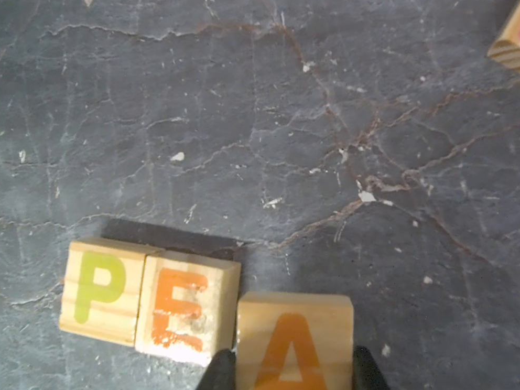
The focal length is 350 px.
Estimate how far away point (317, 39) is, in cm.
12.9
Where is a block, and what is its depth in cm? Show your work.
Location: (293, 378)
Edges: (236, 363), (352, 365)
Apparent size = sqrt((352 - 236)**2 + (365 - 363)**2) = 116 px
Real size ~ 2.7 cm
Distance from the camera = focal length * real size / apparent size = 350 * 2.7 / 116 = 8.1 cm
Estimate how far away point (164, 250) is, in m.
0.129
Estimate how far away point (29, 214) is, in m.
0.146
